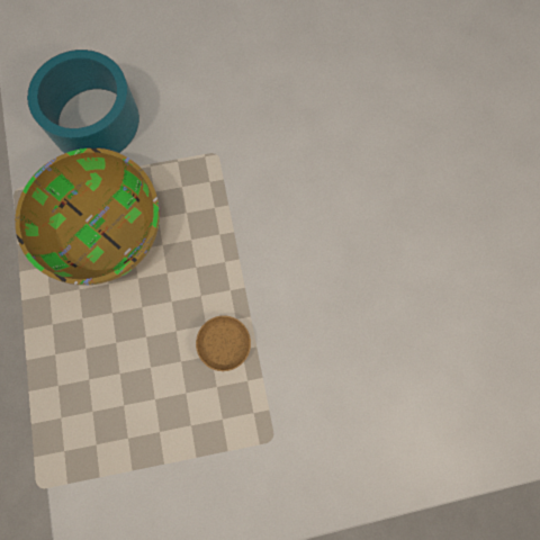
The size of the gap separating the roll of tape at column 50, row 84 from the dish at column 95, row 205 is 0.8 centimeters.
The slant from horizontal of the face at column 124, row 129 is 90°.
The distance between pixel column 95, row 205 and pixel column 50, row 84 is 12.6 centimeters.
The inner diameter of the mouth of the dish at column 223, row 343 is 4.8 centimeters.
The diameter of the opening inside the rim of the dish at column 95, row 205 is 12.2 centimeters.
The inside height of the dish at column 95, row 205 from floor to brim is 3.7 centimeters.
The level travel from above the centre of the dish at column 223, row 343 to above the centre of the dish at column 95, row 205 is 16.9 centimeters.
